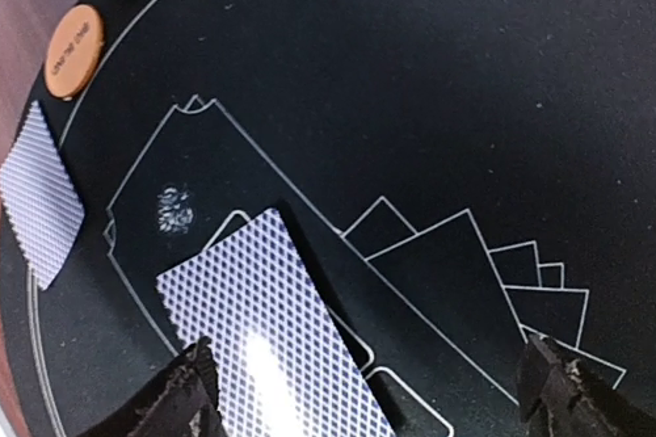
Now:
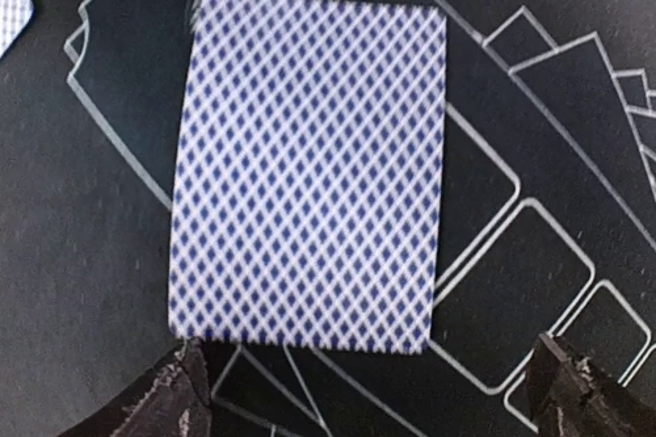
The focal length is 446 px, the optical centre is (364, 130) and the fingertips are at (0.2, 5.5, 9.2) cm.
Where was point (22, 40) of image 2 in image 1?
[83, 229]
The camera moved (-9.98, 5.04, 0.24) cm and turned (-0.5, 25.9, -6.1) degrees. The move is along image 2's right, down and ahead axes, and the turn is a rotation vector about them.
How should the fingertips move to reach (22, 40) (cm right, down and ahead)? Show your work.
Same point in image 1: (83, 229)
Lens distortion: too large to triangulate
Estimated depth ~ 9.7 cm
Right of the camera ~ -9.5 cm
Down from the camera ~ -2.5 cm
Offset = (right, down, depth) - fingertips = (-9.5, -2.5, 9.7) - (0.2, 5.5, 9.2) = (-9.7, -8.0, 0.5) cm
Would the fingertips close on that exact spot? no
